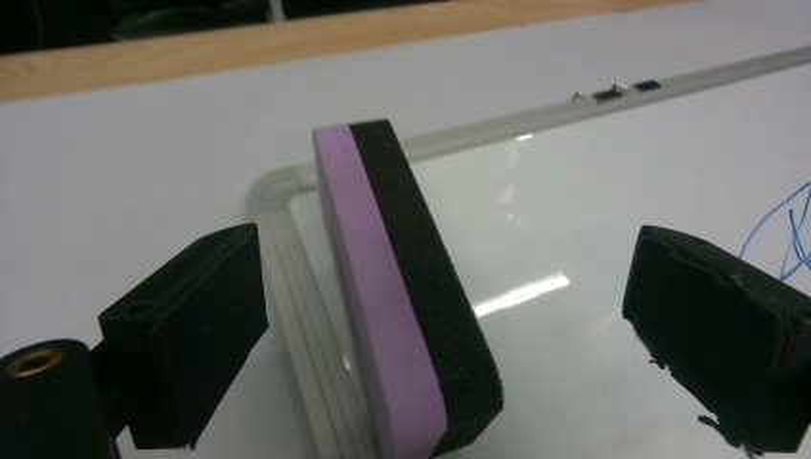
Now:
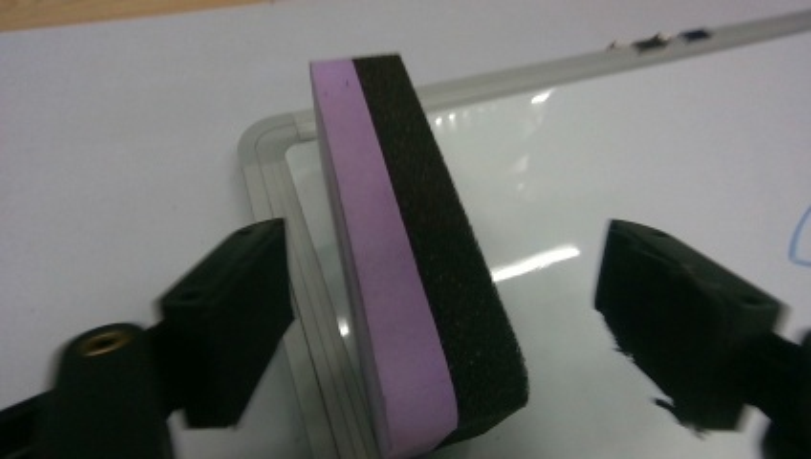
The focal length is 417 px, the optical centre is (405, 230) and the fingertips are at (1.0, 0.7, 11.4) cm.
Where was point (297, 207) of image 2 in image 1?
[301, 250]
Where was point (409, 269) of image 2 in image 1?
[403, 302]
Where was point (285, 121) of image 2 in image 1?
[288, 174]
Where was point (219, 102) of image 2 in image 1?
[227, 157]
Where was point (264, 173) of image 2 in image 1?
[271, 220]
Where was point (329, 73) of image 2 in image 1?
[330, 138]
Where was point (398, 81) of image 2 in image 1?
[389, 143]
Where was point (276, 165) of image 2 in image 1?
[281, 213]
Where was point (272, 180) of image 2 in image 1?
[278, 227]
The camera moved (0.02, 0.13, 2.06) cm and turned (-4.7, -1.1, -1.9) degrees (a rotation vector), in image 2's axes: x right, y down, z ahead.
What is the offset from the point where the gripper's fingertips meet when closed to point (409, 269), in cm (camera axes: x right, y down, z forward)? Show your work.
Match in image 1: (403, 302)
Lens distortion: small
With the camera's turn undone = (403, 302) rotated by (4.7, 1.1, 1.9) degrees = (409, 267)
Parallax in y = 267 − 269 = -2 px, too small to triangulate
Estimated depth ≈ 8.7 cm
Right of the camera = (x − centre x) × depth ÷ focal length = (409 − 405) × 8.7 ÷ 417 = 0.1 cm
Down from the camera = (y − centre y) × depth ÷ focal length = (269 − 230) × 8.7 ÷ 417 = 0.8 cm
From the fingertips = (right, down, depth) − fingertips = (0.1, 0.8, 8.7) − (1.0, 0.7, 11.4) = (-0.9, 0.1, -2.7) cm
Is that point where the fingertips would close? maybe
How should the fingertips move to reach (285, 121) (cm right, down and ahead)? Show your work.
Match in image 1: (288, 174)
Lens distortion: small
With the camera's turn undone = (288, 174) rotated by (4.7, 1.1, 1.9) degrees = (297, 135)
Parallax in y = 135 − 121 = 14 px
Pixels from centre = 135 − 230 = -95 px
Depth = (focal length × move down − pixels from centre × move ahead) ÷ parallax = (417 × 0.13 − (-95) × 2.06) ÷ 14 = (54.21 − (-195.7)) ÷ 14 = 249.91 ÷ 14 = 17.9 cm
Right of the camera = (x − centre x) × depth ÷ focal length = (285 − 405) × 17.9 ÷ 417 = -5.2 cm
Down from the camera = (y − centre y) × depth ÷ focal length = (121 − 230) × 17.9 ÷ 417 = -4.7 cm
From the fingertips = (right, down, depth) − fingertips = (-5.2, -4.7, 17.9) − (1.0, 0.7, 11.4) = (-6.2, -5.4, 6.5) cm
Is that point where the fingertips would close? no
